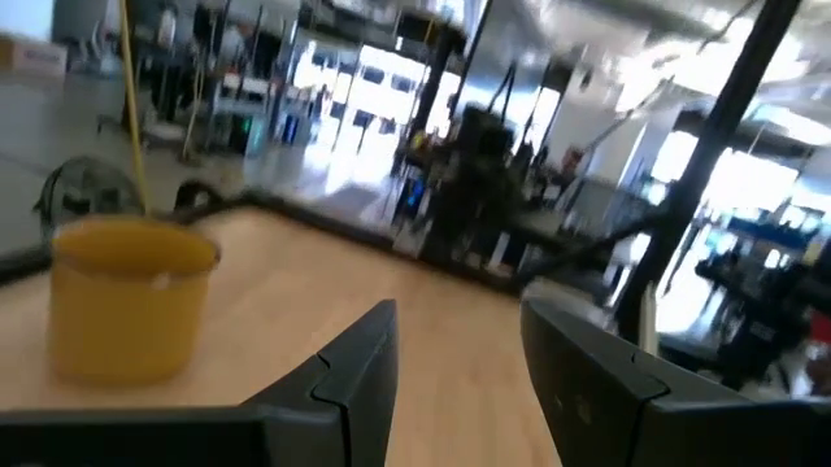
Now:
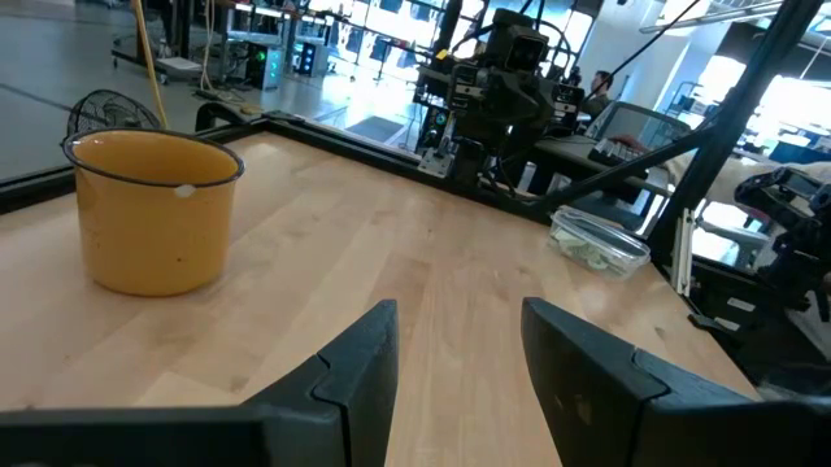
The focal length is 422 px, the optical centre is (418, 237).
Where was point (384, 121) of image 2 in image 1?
[363, 191]
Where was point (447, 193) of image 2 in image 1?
[422, 268]
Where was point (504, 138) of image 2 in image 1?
[475, 216]
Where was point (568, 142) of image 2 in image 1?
[537, 216]
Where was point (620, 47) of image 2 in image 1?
[585, 126]
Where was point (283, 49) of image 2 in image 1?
[267, 120]
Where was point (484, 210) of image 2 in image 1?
[458, 285]
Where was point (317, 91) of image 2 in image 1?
[298, 159]
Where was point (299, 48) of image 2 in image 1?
[282, 120]
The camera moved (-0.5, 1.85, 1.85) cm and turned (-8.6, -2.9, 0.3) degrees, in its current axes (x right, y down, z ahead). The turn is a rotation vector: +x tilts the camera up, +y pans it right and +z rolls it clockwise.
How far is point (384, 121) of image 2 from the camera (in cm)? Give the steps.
In image 1: (363, 191)
Lens distortion: small
Without the rotation = (363, 191) rotated by (8.6, 2.9, -0.3) degrees = (383, 126)
Shift in y = 126 - 121 = 5 px, too small to triangulate
Estimated depth ~ 491.7 cm
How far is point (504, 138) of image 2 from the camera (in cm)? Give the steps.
In image 1: (475, 216)
Lens distortion: small
Without the rotation = (475, 216) rotated by (8.6, 2.9, -0.3) degrees = (498, 151)
Shift in y = 151 - 138 = 13 px
Pixels from centre = 151 - 237 = -86 px
Depth = (focal length * move down - pixels from centre * move ahead) / shift = (422 * 1.85 - (-86) * 1.85) / 13 = (780.7 - (-159.1)) / 13 = 939.8 / 13 = 72.3 cm
